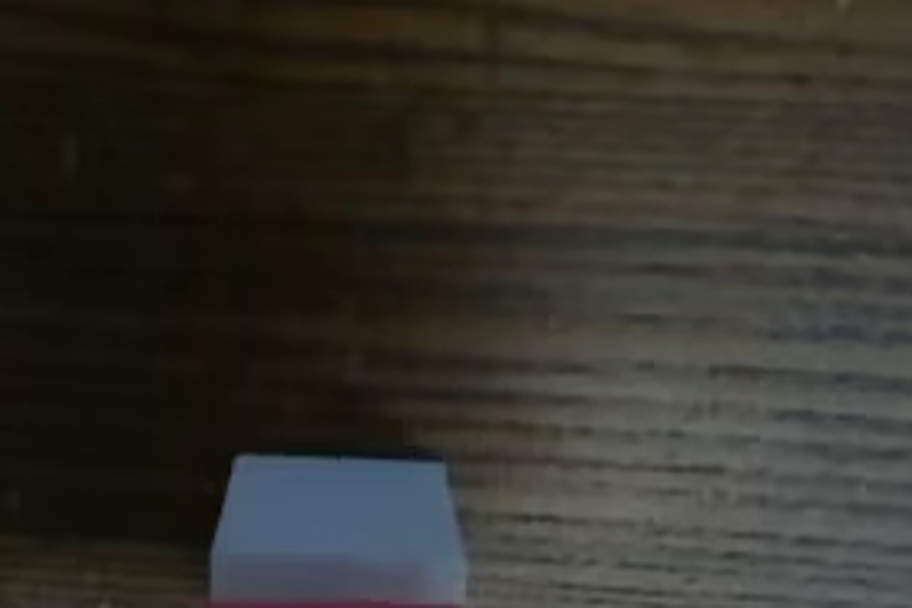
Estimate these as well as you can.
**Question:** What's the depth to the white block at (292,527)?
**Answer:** I'd say 11 cm.

